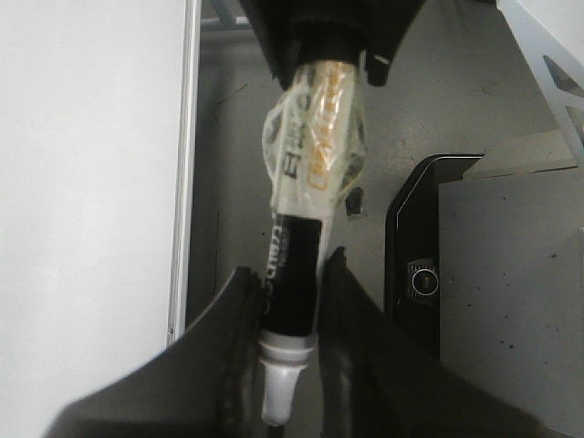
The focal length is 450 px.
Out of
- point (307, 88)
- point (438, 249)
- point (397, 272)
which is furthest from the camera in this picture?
point (397, 272)

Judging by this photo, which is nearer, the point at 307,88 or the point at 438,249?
the point at 307,88

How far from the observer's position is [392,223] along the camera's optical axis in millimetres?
992

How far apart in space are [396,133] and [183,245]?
772mm

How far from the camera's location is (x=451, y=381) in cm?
7.1

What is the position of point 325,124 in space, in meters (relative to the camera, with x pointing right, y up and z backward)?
(0.008, 0.018, -0.111)

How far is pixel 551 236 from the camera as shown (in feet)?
1.76

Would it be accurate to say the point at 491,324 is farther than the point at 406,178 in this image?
No

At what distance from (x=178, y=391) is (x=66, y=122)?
33.4 cm

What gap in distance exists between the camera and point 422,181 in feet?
3.04

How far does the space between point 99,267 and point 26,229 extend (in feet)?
0.20

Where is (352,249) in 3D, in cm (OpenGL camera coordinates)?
(14.2, -12.0, -105.7)

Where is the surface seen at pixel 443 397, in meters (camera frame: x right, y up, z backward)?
(0.022, -0.028, -0.065)

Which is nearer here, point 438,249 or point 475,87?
point 438,249

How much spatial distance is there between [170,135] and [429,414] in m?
0.40

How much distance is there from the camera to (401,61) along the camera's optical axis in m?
1.11

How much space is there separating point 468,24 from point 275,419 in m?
1.18

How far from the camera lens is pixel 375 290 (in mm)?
1037

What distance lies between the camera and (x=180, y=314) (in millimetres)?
410

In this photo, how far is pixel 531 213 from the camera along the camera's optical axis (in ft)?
1.89

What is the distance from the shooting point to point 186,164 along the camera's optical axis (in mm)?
431

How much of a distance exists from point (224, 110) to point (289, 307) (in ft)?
3.54

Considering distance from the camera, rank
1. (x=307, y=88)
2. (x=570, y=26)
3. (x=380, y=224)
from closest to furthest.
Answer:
(x=307, y=88)
(x=570, y=26)
(x=380, y=224)
